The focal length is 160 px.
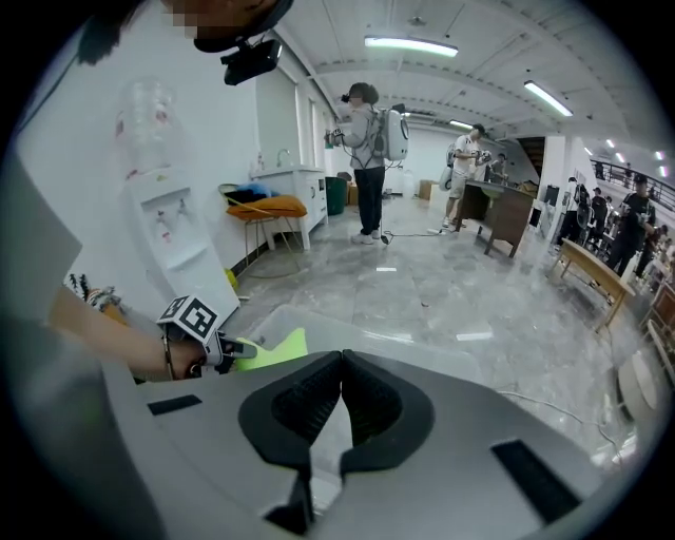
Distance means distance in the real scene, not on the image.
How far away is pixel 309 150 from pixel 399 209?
7.578ft

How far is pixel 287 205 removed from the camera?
1029 millimetres

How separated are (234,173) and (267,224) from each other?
0.603 metres

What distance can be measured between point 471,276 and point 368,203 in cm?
116.3

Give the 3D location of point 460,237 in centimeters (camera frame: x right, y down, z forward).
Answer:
(164.4, -48.7, 190.5)

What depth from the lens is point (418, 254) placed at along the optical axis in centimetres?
149.1

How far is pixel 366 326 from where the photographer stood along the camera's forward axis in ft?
2.692

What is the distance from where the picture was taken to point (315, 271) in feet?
4.236

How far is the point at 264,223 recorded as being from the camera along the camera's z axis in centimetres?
156.7

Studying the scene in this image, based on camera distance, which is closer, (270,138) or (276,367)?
(276,367)

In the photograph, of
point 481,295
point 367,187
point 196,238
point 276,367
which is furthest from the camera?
point 367,187

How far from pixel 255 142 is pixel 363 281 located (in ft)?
5.631

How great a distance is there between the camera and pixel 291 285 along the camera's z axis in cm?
114.6

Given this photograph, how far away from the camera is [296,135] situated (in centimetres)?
212.4

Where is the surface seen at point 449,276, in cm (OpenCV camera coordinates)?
(87.6, 3.4, 115.9)

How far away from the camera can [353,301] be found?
0.986 m

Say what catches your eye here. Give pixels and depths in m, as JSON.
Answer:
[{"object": "pillow", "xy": [289, 348], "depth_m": 0.351}]

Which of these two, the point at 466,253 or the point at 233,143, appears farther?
the point at 466,253
